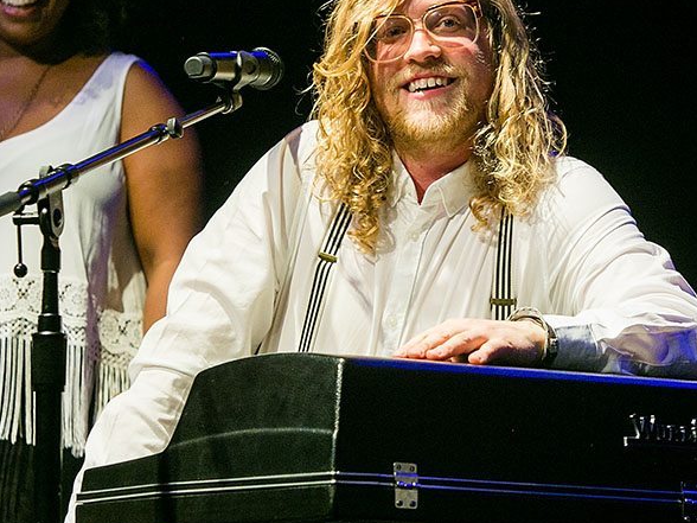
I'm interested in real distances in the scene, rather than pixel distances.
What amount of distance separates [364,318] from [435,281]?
144 mm

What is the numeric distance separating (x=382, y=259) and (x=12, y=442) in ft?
5.15

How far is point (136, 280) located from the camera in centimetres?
659

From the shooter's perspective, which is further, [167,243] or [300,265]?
[167,243]

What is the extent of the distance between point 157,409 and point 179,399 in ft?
0.22

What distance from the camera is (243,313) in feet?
15.4

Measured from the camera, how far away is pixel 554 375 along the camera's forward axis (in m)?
3.12

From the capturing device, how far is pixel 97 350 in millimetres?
6378

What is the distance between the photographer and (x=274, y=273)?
15.8 feet

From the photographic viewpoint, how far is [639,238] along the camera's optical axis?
456 centimetres

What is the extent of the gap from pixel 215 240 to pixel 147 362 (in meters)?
0.46

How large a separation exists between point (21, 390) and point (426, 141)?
1541mm

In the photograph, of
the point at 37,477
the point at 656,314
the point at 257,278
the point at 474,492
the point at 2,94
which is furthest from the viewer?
the point at 2,94

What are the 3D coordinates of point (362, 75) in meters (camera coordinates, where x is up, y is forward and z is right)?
(0.37, 5.22, 0.03)

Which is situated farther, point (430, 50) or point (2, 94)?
point (2, 94)

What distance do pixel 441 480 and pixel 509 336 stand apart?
0.64 metres

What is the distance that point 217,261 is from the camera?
15.8 feet

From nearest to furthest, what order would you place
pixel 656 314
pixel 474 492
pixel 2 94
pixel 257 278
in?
pixel 474 492
pixel 656 314
pixel 257 278
pixel 2 94

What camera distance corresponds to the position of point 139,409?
4401 mm

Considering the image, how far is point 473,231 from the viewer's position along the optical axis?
481cm

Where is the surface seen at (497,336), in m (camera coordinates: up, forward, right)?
(-0.10, 3.55, 0.20)

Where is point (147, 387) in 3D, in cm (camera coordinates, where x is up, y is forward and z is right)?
(-21, 447, -34)

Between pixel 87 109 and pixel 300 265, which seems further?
pixel 87 109
